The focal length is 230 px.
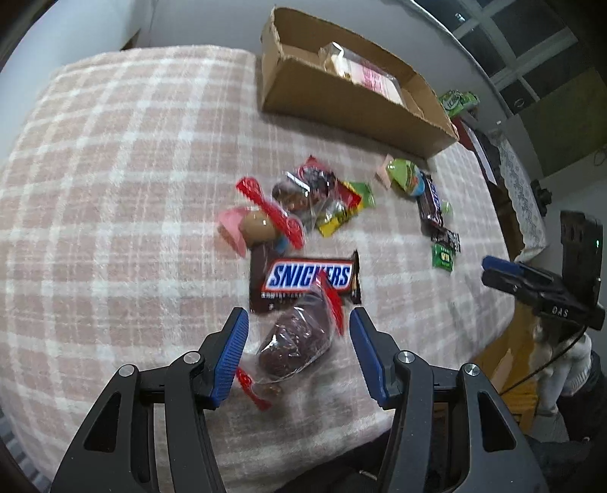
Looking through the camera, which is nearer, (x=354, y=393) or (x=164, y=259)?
(x=164, y=259)

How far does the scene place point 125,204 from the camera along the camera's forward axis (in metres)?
0.12

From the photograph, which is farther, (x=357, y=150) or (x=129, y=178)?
(x=357, y=150)

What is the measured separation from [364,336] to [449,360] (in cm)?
20.9

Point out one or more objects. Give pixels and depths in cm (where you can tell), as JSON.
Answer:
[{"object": "plaid tablecloth", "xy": [114, 189], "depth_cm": 11.9}, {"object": "clear-wrapped chocolate pastry", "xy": [297, 343]}]

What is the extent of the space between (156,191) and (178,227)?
32 millimetres

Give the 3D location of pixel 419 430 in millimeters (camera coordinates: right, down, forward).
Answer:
(31, 47, 41)

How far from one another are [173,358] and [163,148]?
5.74 inches

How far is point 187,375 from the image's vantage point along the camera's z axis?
63mm

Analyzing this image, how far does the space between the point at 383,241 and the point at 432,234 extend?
0.09m

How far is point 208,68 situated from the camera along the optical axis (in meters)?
0.17

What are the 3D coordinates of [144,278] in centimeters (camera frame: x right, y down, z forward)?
(-9.2, 1.6, 11.7)

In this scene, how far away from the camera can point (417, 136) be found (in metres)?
0.23

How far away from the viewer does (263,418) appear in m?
0.12

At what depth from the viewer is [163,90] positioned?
149 millimetres

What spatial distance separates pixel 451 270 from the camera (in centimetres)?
23.9

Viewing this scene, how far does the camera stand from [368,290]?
0.18 metres

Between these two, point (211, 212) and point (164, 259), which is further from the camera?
point (211, 212)
